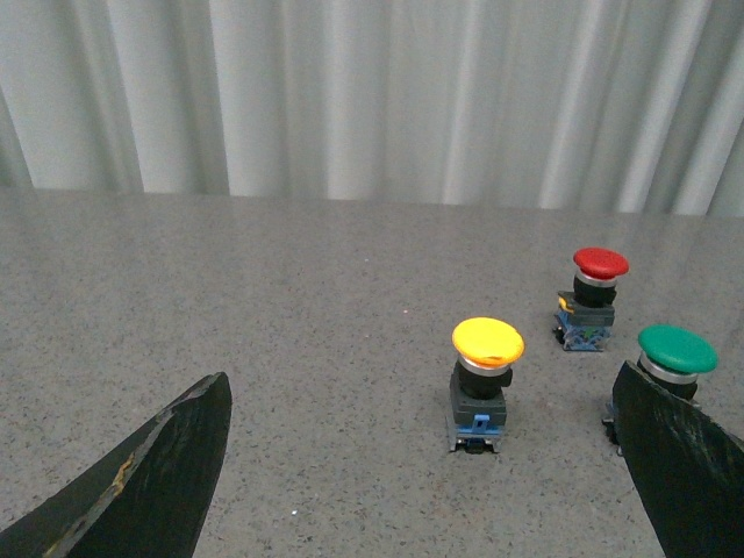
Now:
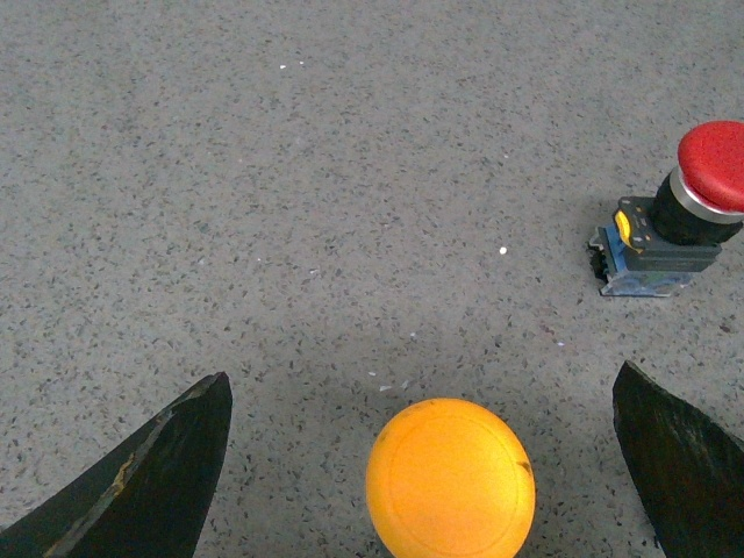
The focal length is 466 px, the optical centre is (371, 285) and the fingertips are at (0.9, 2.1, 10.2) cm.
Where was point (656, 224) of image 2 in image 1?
[577, 300]
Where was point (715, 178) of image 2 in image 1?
[593, 265]
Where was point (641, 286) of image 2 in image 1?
[584, 341]
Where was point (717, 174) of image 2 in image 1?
[594, 264]
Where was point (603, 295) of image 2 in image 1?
[566, 350]
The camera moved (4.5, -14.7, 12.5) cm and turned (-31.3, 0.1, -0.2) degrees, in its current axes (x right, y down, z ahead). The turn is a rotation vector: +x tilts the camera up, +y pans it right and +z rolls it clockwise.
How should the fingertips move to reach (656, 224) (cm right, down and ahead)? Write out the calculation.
In image 1: (577, 300)
Lens distortion: small
Corrected for the turn = (577, 300) rotated by (31.3, -0.1, 0.2) degrees = (607, 23)
Shift in y = 23 − 224 = -201 px
Pixels from centre = 23 − 285 = -262 px
Depth = (focal length × move down − pixels from centre × move ahead) ÷ shift = (466 × (-14.7) − (-262) × 12.5) ÷ (-201) = (-6850.2 − (-3275)) ÷ (-201) = -3575.2 ÷ (-201) = 17.8 cm
Right of the camera = (x − centre x) × depth ÷ focal length = (656 − 371) × 17.8 ÷ 466 = 10.9 cm
Down from the camera = (y − centre y) × depth ÷ focal length = (224 − 285) × 17.8 ÷ 466 = -2.3 cm
From the fingertips = (right, down, depth) − fingertips = (10.9, -2.3, 17.8) − (0.9, 2.1, 10.2) = (10.0, -4.4, 7.6) cm
Between the fingers? no
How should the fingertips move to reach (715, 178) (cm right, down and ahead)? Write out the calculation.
In image 1: (593, 265)
Lens distortion: small
Corrected for the turn = (593, 265) rotated by (31.3, -0.1, 0.2) degrees = (637, -25)
Shift in y = -25 − 178 = -203 px
Pixels from centre = -25 − 285 = -310 px
Depth = (focal length × move down − pixels from centre × move ahead) ÷ shift = (466 × (-14.7) − (-310) × 12.5) ÷ (-203) = (-6850.2 − (-3875)) ÷ (-203) = -2975.2 ÷ (-203) = 14.7 cm
Right of the camera = (x − centre x) × depth ÷ focal length = (715 − 371) × 14.7 ÷ 466 = 10.9 cm
Down from the camera = (y − centre y) × depth ÷ focal length = (178 − 285) × 14.7 ÷ 466 = -3.4 cm
From the fingertips = (right, down, depth) − fingertips = (10.9, -3.4, 14.7) − (0.9, 2.1, 10.2) = (10.0, -5.5, 4.5) cm
Between the fingers? no
